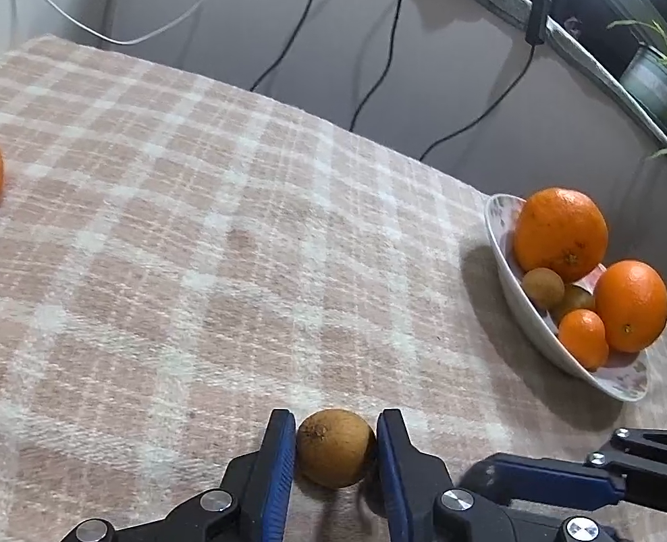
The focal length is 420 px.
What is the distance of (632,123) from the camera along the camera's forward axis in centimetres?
47.2

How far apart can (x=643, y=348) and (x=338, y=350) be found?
232 mm

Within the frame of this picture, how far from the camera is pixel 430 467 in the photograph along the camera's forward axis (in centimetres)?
8.8

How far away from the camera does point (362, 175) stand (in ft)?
0.919

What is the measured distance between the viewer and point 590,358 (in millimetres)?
218

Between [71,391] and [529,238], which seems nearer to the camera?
[71,391]

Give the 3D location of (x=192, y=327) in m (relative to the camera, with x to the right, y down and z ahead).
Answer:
(-0.052, 0.020, 0.145)

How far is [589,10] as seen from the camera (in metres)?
0.908

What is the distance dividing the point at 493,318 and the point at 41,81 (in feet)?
1.079

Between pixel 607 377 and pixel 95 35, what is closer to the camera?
pixel 607 377

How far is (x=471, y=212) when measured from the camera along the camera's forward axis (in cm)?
32.6

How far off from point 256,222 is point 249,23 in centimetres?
33.6

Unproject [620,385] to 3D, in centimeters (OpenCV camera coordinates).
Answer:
(19.3, 7.1, 22.2)

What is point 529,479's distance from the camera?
12.9 centimetres

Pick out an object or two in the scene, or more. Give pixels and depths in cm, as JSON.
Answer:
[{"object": "small brown fruit", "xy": [335, 448], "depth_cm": 11.7}]

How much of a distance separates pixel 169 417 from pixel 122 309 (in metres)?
0.044

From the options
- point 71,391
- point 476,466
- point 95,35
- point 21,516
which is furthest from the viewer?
point 95,35

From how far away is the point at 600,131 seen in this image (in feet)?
1.610
